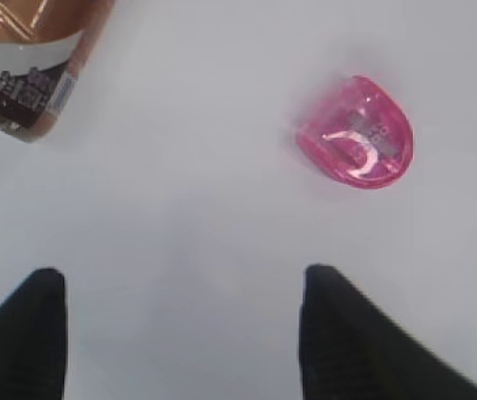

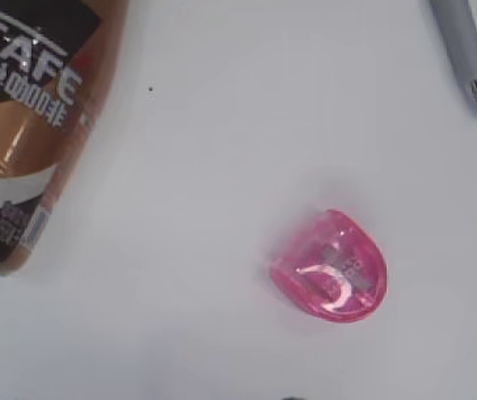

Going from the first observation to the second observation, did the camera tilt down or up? Up
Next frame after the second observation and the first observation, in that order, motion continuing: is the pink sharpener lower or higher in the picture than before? Higher
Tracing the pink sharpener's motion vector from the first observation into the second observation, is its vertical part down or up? Down
